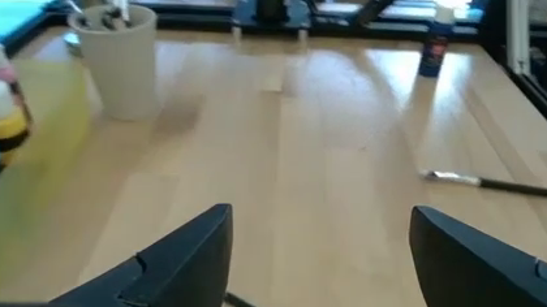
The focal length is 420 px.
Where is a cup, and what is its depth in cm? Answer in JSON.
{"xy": [116, 50], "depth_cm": 41.5}
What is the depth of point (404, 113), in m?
0.509
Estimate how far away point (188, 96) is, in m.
0.520
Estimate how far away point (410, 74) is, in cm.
59.6
